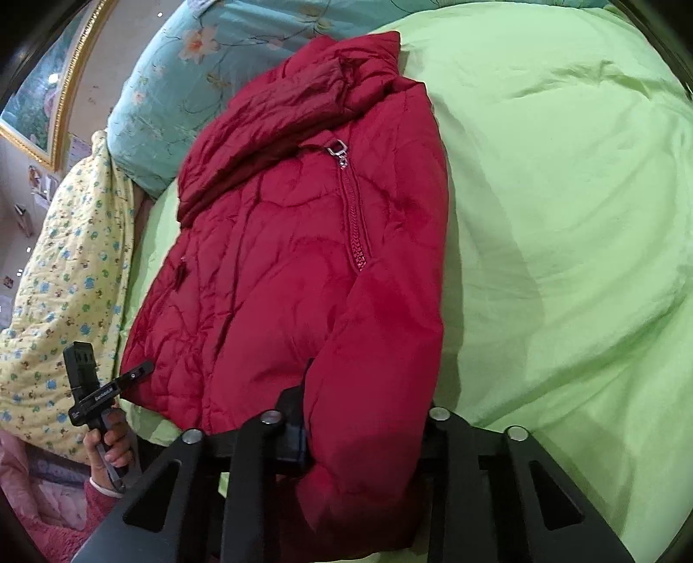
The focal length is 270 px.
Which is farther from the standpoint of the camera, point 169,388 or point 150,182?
point 150,182

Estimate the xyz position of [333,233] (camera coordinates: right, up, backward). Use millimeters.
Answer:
(-12, 45, -186)

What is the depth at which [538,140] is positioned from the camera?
5.26 inches

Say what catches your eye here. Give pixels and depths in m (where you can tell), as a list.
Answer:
- green sheet (563,217): 0.112 m
- yellow patterned blanket (65,282)
- jacket (303,269): 0.181 m

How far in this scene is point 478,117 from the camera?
172mm

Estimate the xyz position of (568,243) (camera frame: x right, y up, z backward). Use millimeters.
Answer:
(117, 29, -106)

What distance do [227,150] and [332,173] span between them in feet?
0.629

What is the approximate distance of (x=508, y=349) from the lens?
110mm

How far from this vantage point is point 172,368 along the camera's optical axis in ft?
0.768

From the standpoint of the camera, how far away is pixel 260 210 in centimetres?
25.1

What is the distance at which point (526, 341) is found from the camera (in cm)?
10.6

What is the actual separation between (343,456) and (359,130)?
0.265 metres

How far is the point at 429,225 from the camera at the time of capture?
12.3 cm

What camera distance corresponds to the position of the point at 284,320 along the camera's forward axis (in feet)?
0.536

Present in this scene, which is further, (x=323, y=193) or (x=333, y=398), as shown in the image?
(x=323, y=193)

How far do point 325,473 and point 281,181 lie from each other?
266 mm

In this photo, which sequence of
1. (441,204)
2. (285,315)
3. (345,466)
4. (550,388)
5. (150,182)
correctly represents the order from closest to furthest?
1. (345,466)
2. (550,388)
3. (441,204)
4. (285,315)
5. (150,182)

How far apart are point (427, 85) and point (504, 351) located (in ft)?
0.951
